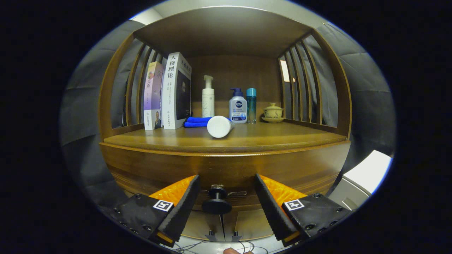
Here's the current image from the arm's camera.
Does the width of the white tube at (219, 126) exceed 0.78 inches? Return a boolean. True
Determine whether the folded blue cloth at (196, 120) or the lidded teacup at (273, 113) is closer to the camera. The folded blue cloth.
